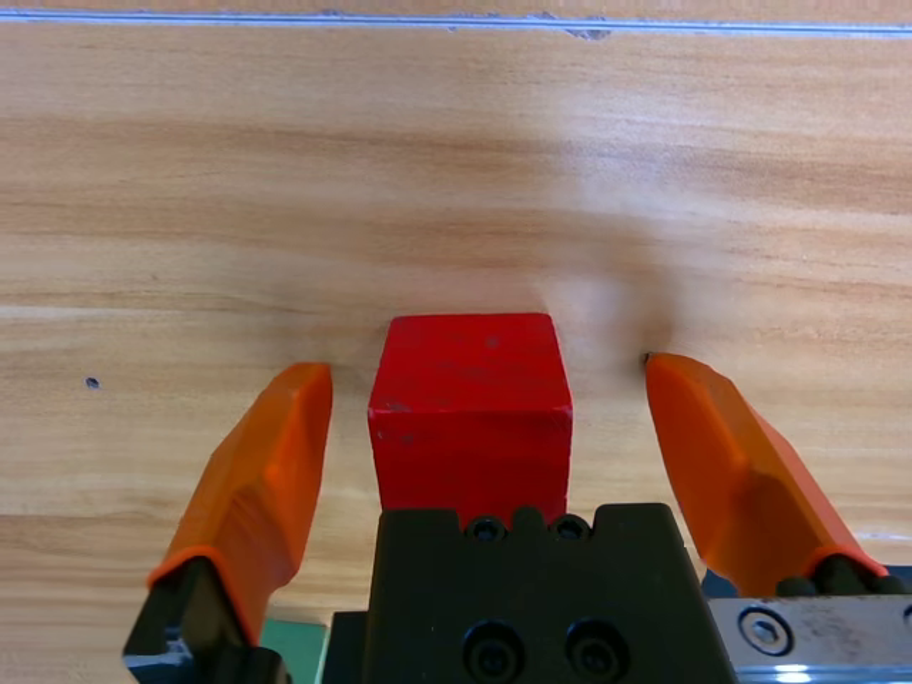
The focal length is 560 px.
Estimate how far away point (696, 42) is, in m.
0.110
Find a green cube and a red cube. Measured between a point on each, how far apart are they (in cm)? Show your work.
Green cube: at (295, 649), depth ~ 20.3 cm
Red cube: at (470, 406), depth ~ 10.9 cm
Offset across the image ~ 11.6 cm
Depth offset = 20.3 - 10.9 = 9.4 cm
Distance = sqrt(offset across the image**2 + depth offset**2) = sqrt(11.6**2 + 9.4**2) = 14.9 cm
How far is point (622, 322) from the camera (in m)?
0.142
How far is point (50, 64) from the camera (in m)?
0.115
